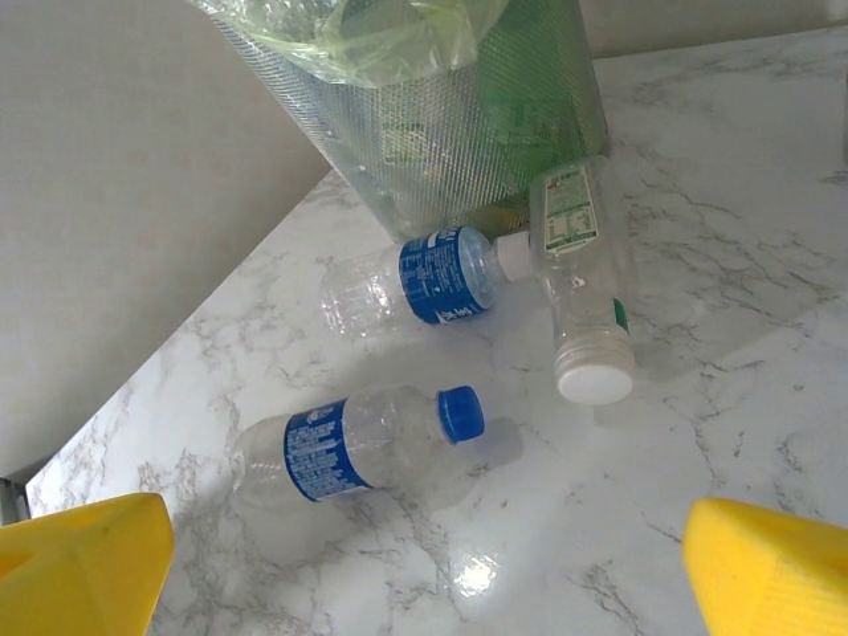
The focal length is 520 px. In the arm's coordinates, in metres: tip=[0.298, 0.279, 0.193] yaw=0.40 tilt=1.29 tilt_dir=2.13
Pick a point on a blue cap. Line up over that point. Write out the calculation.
Blue cap: pixel (461, 414)
Where the gripper would land: below the image
Gap right in the image: about -0.051 m
Gap up in the image: about 0.133 m
Image right, in the arm's axes = (cos(yaw), sin(yaw)) = (cos(0.40), sin(0.40)) = (0.921, 0.389)
Image up, in the arm's axes = (-sin(yaw), cos(yaw)) = (-0.389, 0.921)
Move = gap right * image right + gap up * image up = -0.051 * (0.921, 0.389) + 0.133 * (-0.389, 0.921) = (-0.099, 0.103) m
Goal = tip + move = (0.298, 0.279) + (-0.099, 0.103) = (0.199, 0.382) m
Distance to move = sqrt((-0.099)^2 + 0.103^2) = 0.143 m
Lined up already (within 0.02 m)? 0.143 >= 0.02, so no
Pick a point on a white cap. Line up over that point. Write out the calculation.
White cap: pixel (514, 256)
Where the gripper would land: below the image
Gap right in the image: about -0.003 m
Gap up in the image: about 0.236 m
Image right, in the arm's axes = (cos(yaw), sin(yaw)) = (cos(0.40), sin(0.40)) = (0.921, 0.389)
Image up, in the arm's axes = (-sin(yaw), cos(yaw)) = (-0.389, 0.921)
Move = gap right * image right + gap up * image up = -0.003 * (0.921, 0.389) + 0.236 * (-0.389, 0.921) = (-0.095, 0.216) m
Goal = tip + move = (0.298, 0.279) + (-0.095, 0.216) = (0.203, 0.495) m
Distance to move = sqrt((-0.095)^2 + 0.216^2) = 0.236 m
Lined up already (within 0.02 m)? 0.236 >= 0.02, so no
